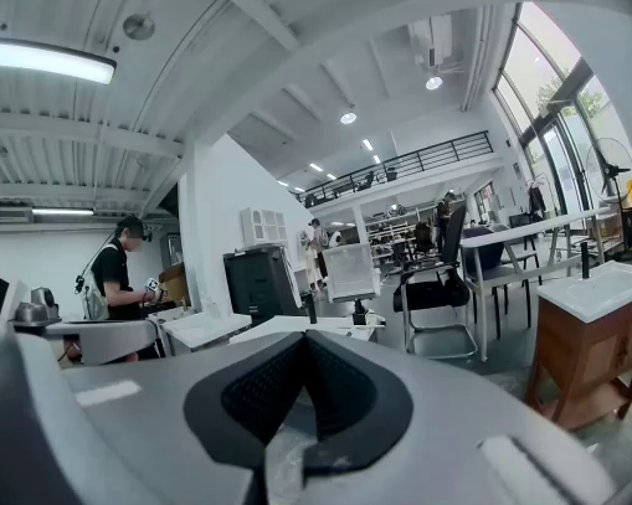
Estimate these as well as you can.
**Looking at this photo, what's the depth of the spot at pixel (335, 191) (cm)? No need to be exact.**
654cm

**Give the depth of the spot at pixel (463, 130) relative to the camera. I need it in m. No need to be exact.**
4.15m

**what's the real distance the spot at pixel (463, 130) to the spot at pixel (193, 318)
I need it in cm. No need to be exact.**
738cm

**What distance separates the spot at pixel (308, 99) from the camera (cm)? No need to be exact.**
465cm

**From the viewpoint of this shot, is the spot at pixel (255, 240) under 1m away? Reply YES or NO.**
NO

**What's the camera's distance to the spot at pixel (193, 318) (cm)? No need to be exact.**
139cm

